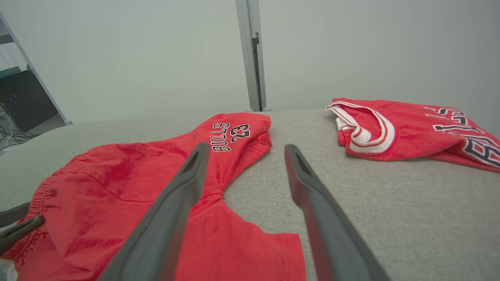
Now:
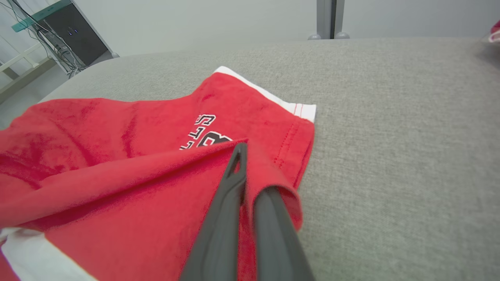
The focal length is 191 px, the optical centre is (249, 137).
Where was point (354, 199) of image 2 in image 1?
[259, 182]
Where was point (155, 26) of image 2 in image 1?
[116, 98]
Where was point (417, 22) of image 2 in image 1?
[311, 100]
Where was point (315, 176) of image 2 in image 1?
[241, 176]
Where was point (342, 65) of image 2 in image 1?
hidden
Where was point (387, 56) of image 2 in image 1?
[281, 120]
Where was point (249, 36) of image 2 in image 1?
[201, 108]
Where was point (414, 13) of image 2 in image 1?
[307, 96]
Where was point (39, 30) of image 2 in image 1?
out of view
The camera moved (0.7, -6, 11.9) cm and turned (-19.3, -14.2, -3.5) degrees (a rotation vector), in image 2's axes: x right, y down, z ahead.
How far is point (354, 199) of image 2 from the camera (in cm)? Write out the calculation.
Same point in image 1: (259, 182)
Lens distortion: small
With the camera's turn undone = (259, 182) rotated by (19.3, 14.2, 3.5) degrees = (307, 119)
Parallax in y = 119 - 199 = -80 px
Pixels from centre = 119 - 137 = -18 px
Depth = (focal length * move down - pixels from centre * move ahead) / parallax = (191 * (-6) - (-18) * 11.9) / (-80) = (-1146 - (-214.2)) / (-80) = -931.8 / (-80) = 11.6 cm
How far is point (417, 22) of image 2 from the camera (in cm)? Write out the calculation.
Same point in image 1: (311, 100)
Lens distortion: too large to triangulate
Depth ~ 42.6 cm
